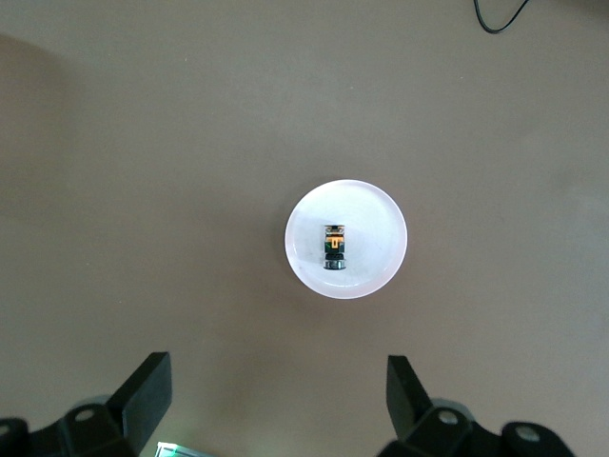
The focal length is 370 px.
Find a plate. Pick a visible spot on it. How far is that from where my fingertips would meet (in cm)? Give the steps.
Where the fingertips would meet: at (282, 364), depth ≈ 16.4 cm
Plate: at (352, 204), depth ≈ 56.2 cm
Ahead = object depth - fingertip depth = 56.2 - 16.4 = 39.8 cm
Right of the fingertips ≈ 8.0 cm
Down from the fingertips ≈ -9.9 cm
Distance = √(ahead² + right² + down²) = √(39.8² + 8.0² + (-9.9)²) = 41.8 cm
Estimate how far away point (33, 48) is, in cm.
51.8
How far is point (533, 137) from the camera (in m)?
0.546
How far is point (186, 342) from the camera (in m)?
0.606
